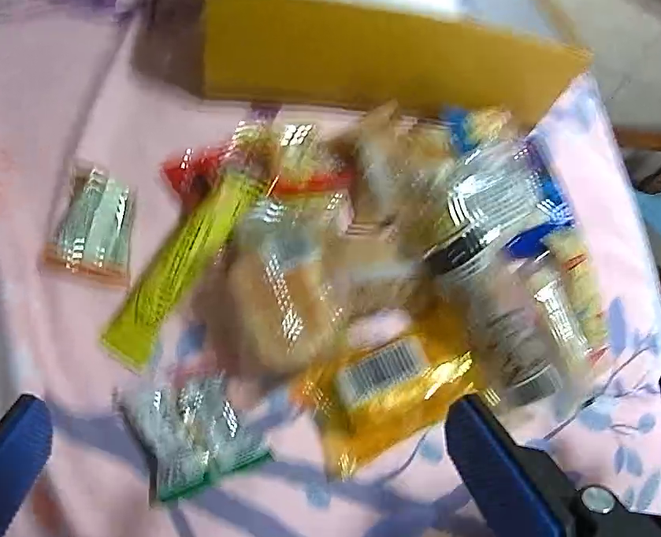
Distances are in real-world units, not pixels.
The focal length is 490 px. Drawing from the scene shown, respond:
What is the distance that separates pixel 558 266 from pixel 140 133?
0.353 metres

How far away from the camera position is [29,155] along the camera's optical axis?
1.041 feet

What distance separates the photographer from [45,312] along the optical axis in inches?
10.75

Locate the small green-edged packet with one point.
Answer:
(196,440)

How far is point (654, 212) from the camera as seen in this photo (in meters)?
0.859

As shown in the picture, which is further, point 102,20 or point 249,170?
point 102,20

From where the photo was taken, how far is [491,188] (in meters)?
0.336

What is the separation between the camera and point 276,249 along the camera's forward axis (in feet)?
0.888

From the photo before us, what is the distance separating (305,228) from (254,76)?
12.9cm

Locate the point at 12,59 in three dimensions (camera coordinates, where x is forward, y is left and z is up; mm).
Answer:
(351, 290, 199)

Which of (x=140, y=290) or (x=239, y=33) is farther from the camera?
(x=239, y=33)

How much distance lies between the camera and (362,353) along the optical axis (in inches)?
11.63

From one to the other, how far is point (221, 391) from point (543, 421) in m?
0.241

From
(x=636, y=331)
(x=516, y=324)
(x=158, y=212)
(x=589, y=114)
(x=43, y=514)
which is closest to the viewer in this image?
(x=43, y=514)

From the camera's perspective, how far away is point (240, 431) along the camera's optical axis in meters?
0.268

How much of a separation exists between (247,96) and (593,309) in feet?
1.089

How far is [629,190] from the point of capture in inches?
18.86

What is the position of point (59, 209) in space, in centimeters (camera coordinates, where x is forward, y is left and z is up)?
(30.5, 19.1, 4.3)
